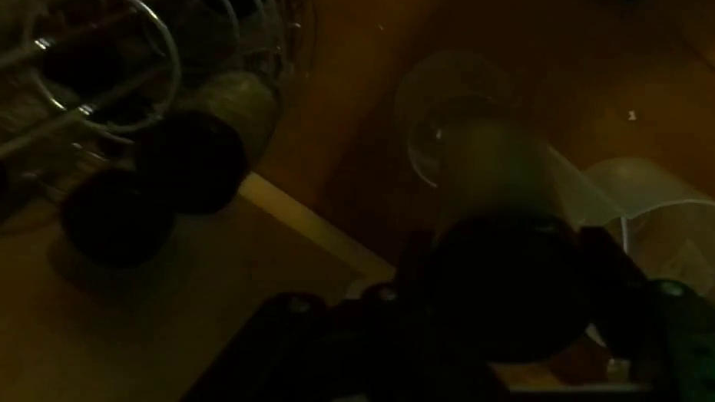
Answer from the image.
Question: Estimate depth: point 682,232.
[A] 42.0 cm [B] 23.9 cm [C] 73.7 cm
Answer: A

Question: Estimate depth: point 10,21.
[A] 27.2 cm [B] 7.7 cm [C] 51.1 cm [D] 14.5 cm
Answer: A

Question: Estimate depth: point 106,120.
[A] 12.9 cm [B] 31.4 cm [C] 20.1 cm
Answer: B

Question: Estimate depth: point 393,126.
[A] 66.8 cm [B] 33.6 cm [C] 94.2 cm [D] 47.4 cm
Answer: D

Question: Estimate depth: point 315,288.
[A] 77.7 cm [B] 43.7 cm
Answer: B

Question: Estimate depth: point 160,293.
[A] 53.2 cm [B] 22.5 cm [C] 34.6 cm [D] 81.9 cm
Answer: C

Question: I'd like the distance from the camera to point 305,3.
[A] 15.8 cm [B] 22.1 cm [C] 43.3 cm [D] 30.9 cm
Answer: C

